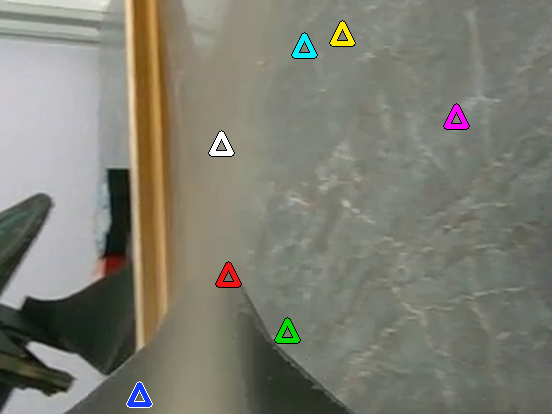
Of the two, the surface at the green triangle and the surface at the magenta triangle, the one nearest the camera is the surface at the magenta triangle.
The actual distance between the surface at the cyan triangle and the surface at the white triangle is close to 3.8 in.
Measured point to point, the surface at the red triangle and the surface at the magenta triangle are 6.8 in apart.
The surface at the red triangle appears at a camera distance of 13.0 in.
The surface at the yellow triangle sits 9.3 in from the camera.
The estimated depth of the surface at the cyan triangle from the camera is 10.3 in.
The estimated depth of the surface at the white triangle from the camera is 13.6 in.
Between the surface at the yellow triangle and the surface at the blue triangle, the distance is 6.8 in.
